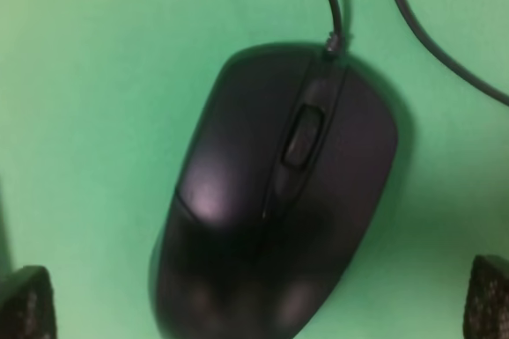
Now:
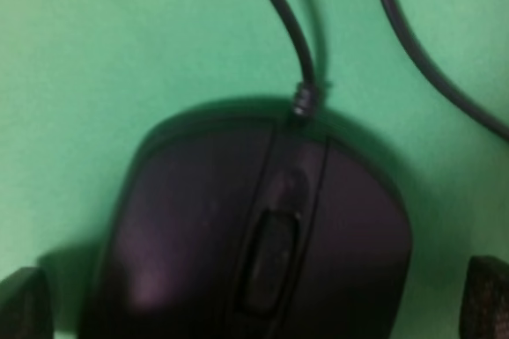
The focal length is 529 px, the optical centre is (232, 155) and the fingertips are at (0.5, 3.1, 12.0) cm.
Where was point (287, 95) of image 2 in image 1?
[322, 41]
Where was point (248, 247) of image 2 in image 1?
[294, 125]
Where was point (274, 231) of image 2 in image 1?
[308, 117]
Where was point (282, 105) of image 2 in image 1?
[319, 46]
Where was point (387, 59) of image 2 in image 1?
[392, 23]
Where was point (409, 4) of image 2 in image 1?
out of view
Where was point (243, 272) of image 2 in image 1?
[289, 141]
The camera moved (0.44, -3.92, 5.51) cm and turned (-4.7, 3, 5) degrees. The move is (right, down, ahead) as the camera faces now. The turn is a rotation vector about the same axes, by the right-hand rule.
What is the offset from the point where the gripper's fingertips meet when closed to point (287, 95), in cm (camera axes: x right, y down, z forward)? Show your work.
Same point in image 1: (322, 41)
Lens distortion: small
Without the rotation = (322, 41) rotated by (4.7, -3, -5) degrees = (283, -11)
Parallax in y = -11 − 95 = -106 px
Pixels from centre = -11 − 155 = -166 px
Depth = (focal length × move down − pixels from centre × move ahead) ÷ parallax = (529 × (-3.92) − (-166) × 5.51) ÷ (-106) = (-2073.68 − (-914.66)) ÷ (-106) = -1159.02 ÷ (-106) = 10.9 cm
Right of the camera = (x − centre x) × depth ÷ focal length = (287 − 232) × 10.9 ÷ 529 = 1.1 cm
Down from the camera = (y − centre y) × depth ÷ focal length = (95 − 155) × 10.9 ÷ 529 = -1.2 cm
From the fingertips = (right, down, depth) − fingertips = (1.1, -1.2, 10.9) − (0.5, 3.1, 12.0) = (0.6, -4.3, -1.1) cm
Between the fingers? no
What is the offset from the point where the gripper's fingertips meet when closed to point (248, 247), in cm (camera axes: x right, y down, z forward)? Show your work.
Same point in image 1: (294, 125)
Lens distortion: small
Without the rotation = (294, 125) rotated by (4.7, -3, -5) degrees = (262, 77)
Parallax in y = 77 − 247 = -170 px
Pixels from centre = 77 − 155 = -78 px
Depth = (focal length × move down − pixels from centre × move ahead) ÷ parallax = (529 × (-3.92) − (-78) × 5.51) ÷ (-170) = (-2073.68 − (-429.78)) ÷ (-170) = -1643.9 ÷ (-170) = 9.7 cm
Right of the camera = (x − centre x) × depth ÷ focal length = (248 − 232) × 9.7 ÷ 529 = 0.3 cm
Down from the camera = (y − centre y) × depth ÷ focal length = (247 − 155) × 9.7 ÷ 529 = 1.7 cm
From the fingertips = (right, down, depth) − fingertips = (0.3, 1.7, 9.7) − (0.5, 3.1, 12.0) = (-0.2, -1.4, -2.3) cm
Between the fingers? no
